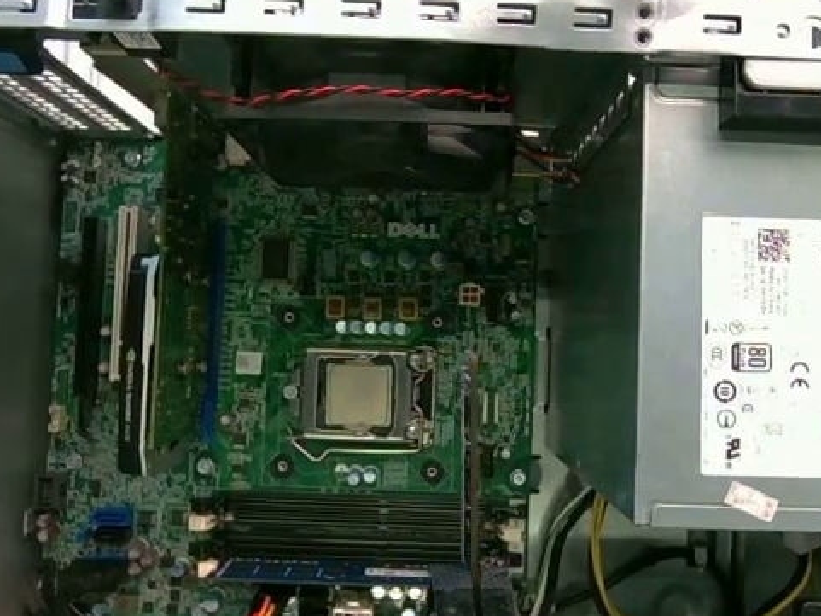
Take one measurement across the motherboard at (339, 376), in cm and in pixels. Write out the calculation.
Actual size: about 24.2 cm
Endpoints: (55, 351), (532, 393)
Size in the image = sqrt((532 - 55)^2 + (393 - 351)^2) = 479 px
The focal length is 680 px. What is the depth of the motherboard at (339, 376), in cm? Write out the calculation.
Distance = focal length * actual size / size in the image = 680 * 24.2 / 479 = 34.4 cm
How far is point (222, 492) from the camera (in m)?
0.333
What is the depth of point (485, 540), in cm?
33.1
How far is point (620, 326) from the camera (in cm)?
22.3
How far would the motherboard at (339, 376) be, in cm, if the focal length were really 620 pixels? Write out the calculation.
Distance = focal length * actual size / size in the image = 620 * 24.2 / 479 = 31.3 cm
